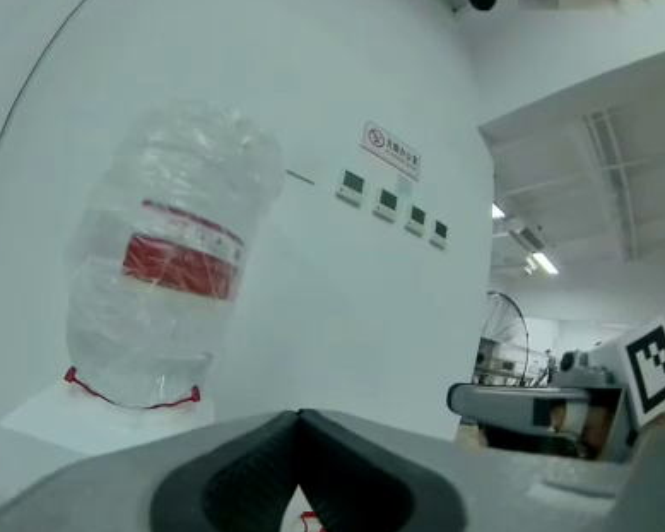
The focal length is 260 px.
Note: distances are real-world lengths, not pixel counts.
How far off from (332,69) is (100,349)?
0.965 metres

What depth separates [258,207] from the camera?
387 mm

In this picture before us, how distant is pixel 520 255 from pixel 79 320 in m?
4.959

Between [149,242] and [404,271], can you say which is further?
[404,271]

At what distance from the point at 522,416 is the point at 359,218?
2.131ft

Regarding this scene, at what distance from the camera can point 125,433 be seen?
23.4 cm

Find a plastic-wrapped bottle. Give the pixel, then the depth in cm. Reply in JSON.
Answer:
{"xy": [170, 262], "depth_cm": 28.0}

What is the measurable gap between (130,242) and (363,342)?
0.623m

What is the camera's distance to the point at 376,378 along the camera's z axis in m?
0.737

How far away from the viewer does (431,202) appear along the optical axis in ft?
2.997

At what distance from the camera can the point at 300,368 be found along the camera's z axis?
0.618 metres

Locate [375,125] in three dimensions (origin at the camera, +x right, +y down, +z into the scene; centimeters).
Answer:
(14.8, -46.6, 81.5)

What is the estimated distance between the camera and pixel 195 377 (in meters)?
0.344

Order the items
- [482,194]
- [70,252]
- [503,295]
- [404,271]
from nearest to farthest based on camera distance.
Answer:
[70,252], [404,271], [482,194], [503,295]

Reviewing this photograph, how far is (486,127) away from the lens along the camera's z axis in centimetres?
116.8

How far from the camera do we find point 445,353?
0.904m

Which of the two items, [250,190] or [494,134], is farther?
[494,134]

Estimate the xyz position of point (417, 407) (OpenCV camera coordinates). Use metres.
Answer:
(0.313, 0.494, 0.822)
